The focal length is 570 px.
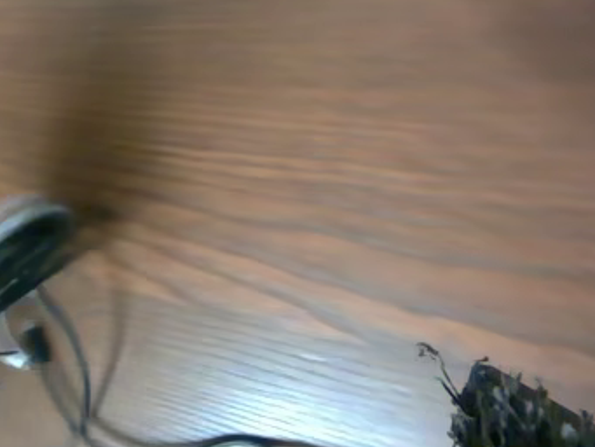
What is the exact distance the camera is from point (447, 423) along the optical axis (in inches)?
11.04

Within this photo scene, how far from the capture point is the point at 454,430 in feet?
0.91

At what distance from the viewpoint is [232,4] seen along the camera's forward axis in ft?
1.06

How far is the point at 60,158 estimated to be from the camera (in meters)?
0.36

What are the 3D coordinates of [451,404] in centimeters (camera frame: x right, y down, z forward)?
(7.0, 8.5, 28.0)

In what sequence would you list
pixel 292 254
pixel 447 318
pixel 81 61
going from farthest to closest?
pixel 81 61 → pixel 292 254 → pixel 447 318

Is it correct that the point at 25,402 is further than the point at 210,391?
Yes

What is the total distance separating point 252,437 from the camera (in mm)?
308

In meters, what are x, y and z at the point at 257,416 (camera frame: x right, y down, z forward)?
(-0.022, 0.105, 0.308)

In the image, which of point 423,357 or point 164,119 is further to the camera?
point 164,119

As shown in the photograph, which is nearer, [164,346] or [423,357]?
[423,357]

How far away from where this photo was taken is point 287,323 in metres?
0.30

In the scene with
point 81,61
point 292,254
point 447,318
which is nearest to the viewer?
point 447,318

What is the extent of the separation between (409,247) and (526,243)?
50 mm

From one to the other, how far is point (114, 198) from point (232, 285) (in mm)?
96

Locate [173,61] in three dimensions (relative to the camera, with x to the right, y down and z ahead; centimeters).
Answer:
(-7.5, -9.7, 33.4)

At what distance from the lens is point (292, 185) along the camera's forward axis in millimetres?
309

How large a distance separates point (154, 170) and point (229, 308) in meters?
0.10

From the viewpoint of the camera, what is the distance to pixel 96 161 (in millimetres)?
347

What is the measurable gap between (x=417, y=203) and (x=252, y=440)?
153mm

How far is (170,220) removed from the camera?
33.0cm

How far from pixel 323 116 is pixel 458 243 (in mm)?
93

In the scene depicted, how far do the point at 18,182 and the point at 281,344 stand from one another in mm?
215
